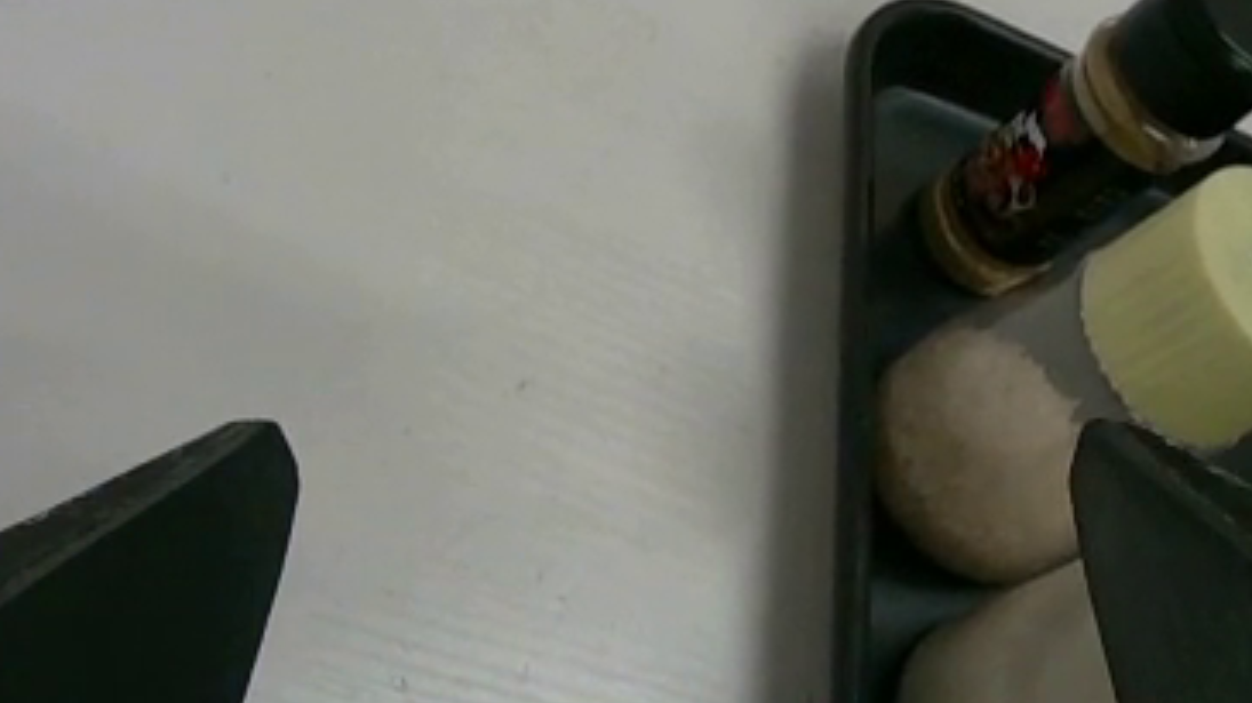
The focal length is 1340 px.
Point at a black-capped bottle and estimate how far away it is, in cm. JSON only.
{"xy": [1212, 42], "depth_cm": 28.6}
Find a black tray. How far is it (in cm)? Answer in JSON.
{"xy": [938, 70], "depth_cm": 38.8}
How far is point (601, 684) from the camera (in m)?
0.267
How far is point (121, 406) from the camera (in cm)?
24.8
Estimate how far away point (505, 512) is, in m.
0.274
